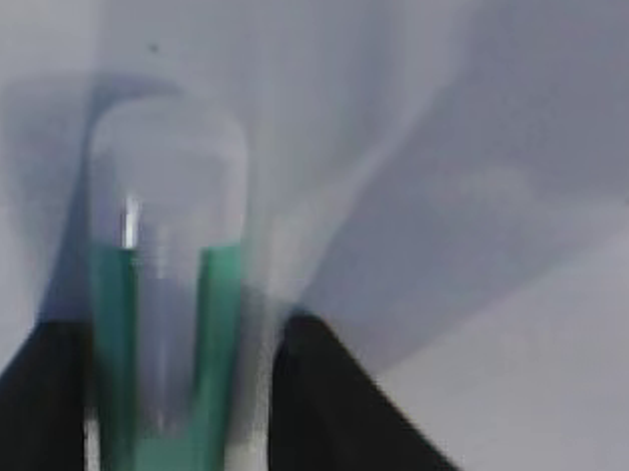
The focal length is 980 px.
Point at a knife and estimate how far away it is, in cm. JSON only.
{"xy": [173, 305], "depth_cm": 9.9}
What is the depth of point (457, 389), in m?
0.12
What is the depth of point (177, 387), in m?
0.10
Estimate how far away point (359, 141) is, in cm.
10.3
